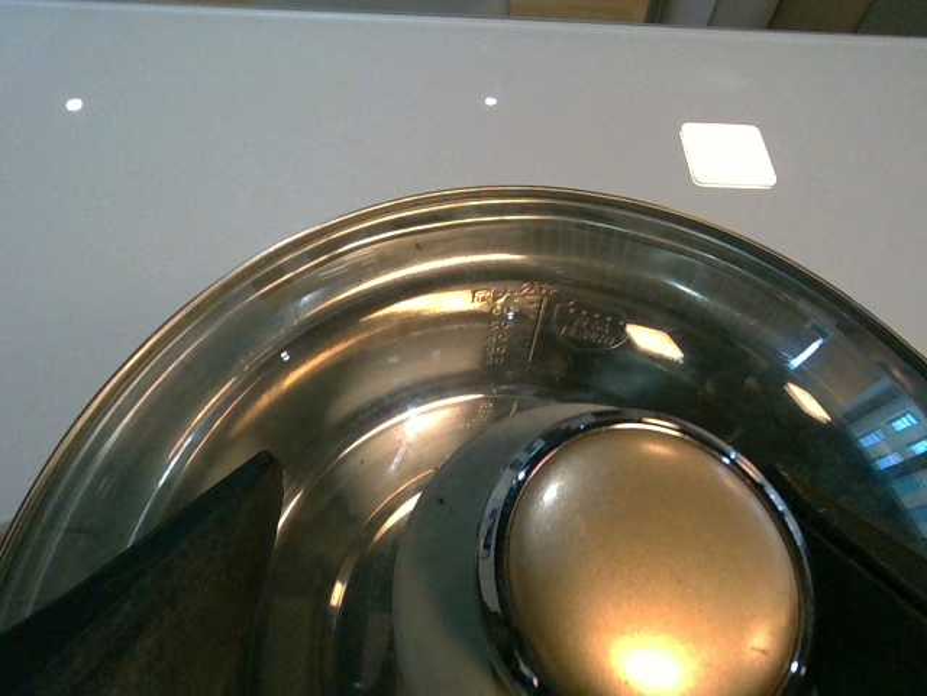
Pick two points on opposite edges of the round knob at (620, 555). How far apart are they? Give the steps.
Actual size ≈ 4.1 cm
Edges: (492, 553), (803, 559)
Size in the image = √((803 − 492)² + (559 − 553)²) = 311 px
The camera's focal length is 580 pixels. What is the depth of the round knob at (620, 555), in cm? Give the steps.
Distance = focal length × actual size / size in the image = 580 × 4.1 / 311 = 7.6 cm
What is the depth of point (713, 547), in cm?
7.4
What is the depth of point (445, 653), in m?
0.08
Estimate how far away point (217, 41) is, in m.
0.47
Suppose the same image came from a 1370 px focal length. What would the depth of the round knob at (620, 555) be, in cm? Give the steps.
Distance = focal length × actual size / size in the image = 1370 × 4.1 / 311 = 18.1 cm
